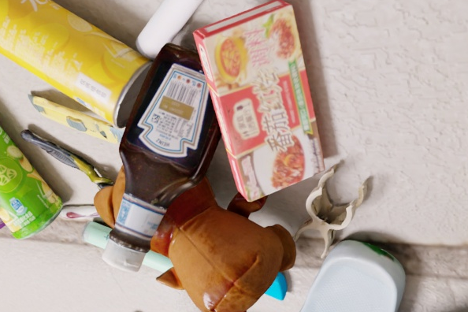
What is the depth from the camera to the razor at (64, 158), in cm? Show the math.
Edges: (24, 129), (111, 185)
Physical size across the line of sight ~ 11.4 cm
Size in the image = sqrt((111 - 24)**2 + (185 - 129)**2) = 103 px
Focal length ~ 720 px
Distance = focal length * physical size / size in the image = 720 * 11.4 / 103 = 79.7 cm
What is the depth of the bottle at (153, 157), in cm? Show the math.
Edges: (197, 54), (114, 267)
Physical size across the line of sight ~ 19.7 cm
Size in the image = sqrt((197 - 114)**2 + (267 - 54)**2) = 229 px
Distance = focal length * physical size / size in the image = 720 * 19.7 / 229 = 61.9 cm
